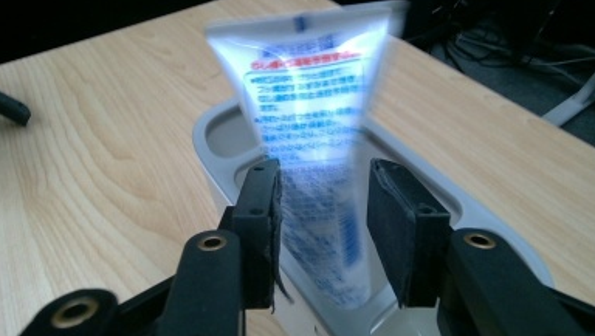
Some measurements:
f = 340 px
Quick one: the surface at <189, 25> nearer the lens than the container located at <217, 144>?

nope

what depth is the surface at <550, 92> at

I'd say 1465mm.

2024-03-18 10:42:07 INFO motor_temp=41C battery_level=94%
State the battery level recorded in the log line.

The battery level is 94%.

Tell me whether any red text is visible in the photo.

Yes, there is red text.

Let me know the depth of the surface at <512, 27>.

It's about 1618mm away.

Identify the one closer to the camera: the surface at <309, 5> or the surface at <433, 0>.

The surface at <309, 5> is nearer.

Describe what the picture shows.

A white tube with blue and red printing stands in a grey holder between two black gripper fingers, above a light wooden surface.

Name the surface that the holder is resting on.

A light wooden tabletop.

